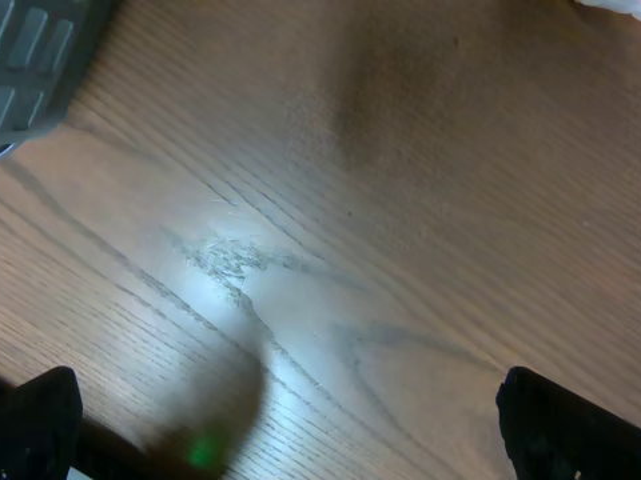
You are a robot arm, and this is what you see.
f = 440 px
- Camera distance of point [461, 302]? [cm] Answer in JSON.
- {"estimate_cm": 26.6}
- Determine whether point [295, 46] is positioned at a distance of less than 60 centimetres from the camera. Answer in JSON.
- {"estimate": true}
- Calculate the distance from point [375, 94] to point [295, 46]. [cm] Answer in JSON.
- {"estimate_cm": 5.1}
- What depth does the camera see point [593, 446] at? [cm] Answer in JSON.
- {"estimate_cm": 7.0}
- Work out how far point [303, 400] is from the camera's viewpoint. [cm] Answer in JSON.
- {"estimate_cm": 28.4}
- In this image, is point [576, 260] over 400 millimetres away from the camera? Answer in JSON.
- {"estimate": false}
